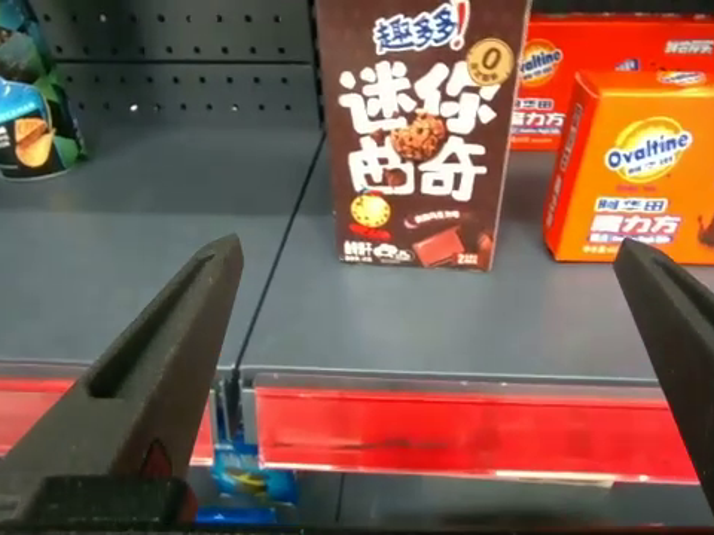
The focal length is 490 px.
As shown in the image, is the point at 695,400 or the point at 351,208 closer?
the point at 695,400

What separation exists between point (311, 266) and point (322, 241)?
0.02 metres

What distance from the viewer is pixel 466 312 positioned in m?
0.25

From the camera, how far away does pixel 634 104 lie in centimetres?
22.3

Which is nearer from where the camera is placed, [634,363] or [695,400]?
[695,400]

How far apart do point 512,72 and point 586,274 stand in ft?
0.41

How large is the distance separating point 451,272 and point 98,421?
213mm

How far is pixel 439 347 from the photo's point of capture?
0.23 metres

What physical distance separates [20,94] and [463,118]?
307mm

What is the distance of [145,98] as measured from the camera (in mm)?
435

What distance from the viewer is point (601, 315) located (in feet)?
0.80

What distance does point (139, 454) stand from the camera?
0.08 meters

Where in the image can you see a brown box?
(420, 134)

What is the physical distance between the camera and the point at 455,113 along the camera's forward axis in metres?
0.22

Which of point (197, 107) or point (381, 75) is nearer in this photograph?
point (381, 75)

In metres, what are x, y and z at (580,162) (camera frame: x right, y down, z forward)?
(0.116, -0.054, 0.244)

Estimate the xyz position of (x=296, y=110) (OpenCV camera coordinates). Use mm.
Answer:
(-50, -132, 416)

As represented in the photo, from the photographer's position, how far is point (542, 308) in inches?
9.76
